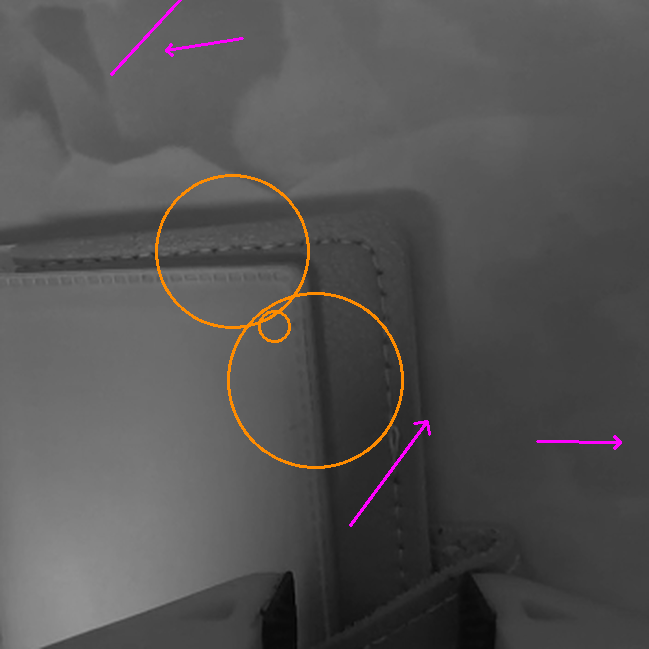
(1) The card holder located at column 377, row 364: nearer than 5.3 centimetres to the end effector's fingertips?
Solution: yes
